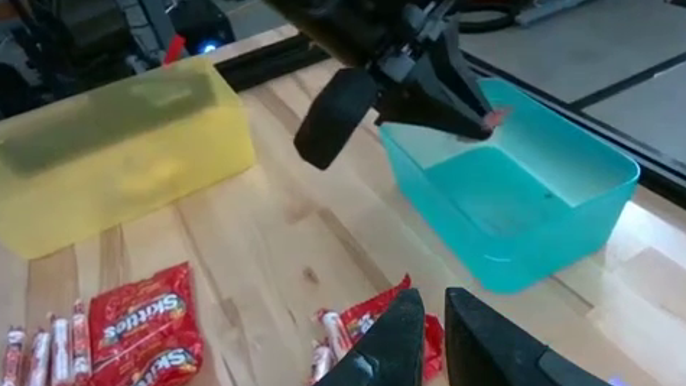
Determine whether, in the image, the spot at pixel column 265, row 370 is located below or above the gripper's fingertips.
The spot at pixel column 265, row 370 appears below the gripper's fingertips in the image.
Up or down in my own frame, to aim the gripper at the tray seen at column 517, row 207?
Shift down.
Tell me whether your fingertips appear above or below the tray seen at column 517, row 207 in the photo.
In the photo, the fingertips are below the tray seen at column 517, row 207.
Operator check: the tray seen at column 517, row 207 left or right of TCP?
I'd say right.
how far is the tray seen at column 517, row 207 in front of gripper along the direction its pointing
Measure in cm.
28.8 centimetres.
